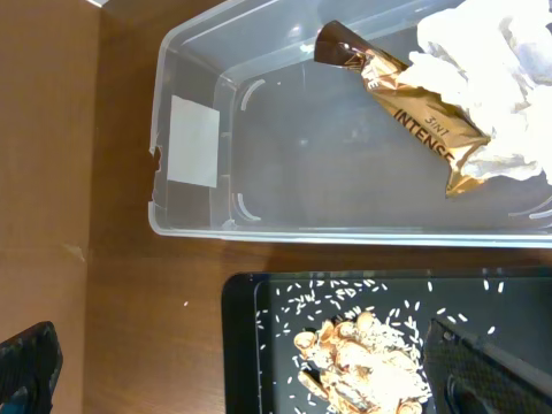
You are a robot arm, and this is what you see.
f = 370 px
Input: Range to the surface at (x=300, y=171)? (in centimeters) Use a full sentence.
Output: The camera is separated from the surface at (x=300, y=171) by 35.5 centimeters.
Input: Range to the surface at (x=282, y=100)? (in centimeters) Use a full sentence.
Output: The camera is separated from the surface at (x=282, y=100) by 37.3 centimeters.
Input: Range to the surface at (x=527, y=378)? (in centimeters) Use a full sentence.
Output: The camera is separated from the surface at (x=527, y=378) by 6.8 centimeters.
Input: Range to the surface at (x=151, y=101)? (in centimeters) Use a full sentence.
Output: The camera is separated from the surface at (x=151, y=101) by 50.7 centimeters.
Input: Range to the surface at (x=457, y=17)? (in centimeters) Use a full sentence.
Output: The camera is separated from the surface at (x=457, y=17) by 25.8 centimeters.
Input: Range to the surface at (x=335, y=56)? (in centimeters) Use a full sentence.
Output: The camera is separated from the surface at (x=335, y=56) by 30.3 centimeters.
